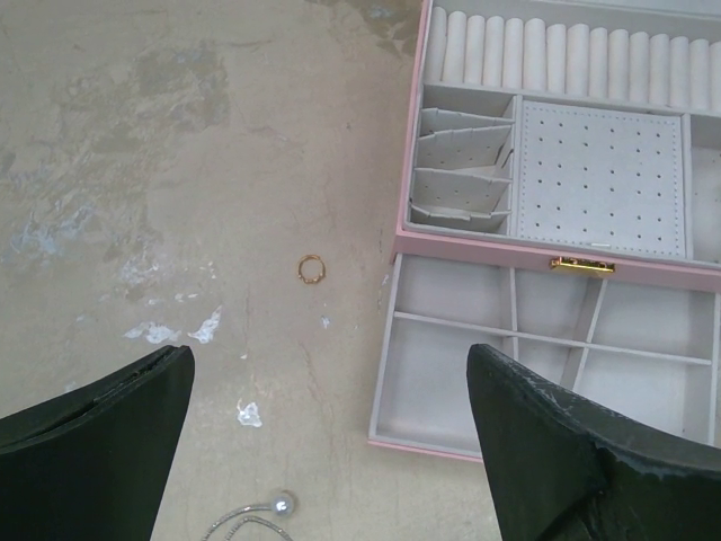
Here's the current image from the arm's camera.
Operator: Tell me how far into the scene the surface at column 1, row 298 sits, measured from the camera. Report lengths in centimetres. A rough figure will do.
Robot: 36 centimetres
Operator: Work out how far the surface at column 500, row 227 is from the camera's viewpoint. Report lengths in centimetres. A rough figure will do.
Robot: 30 centimetres
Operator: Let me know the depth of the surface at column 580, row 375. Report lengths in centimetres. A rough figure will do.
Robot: 33 centimetres
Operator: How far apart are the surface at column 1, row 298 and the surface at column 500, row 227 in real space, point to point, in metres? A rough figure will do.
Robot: 0.36 metres
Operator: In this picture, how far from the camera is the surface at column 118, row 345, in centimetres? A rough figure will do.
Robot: 35 centimetres
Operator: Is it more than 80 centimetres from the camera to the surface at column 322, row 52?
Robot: No
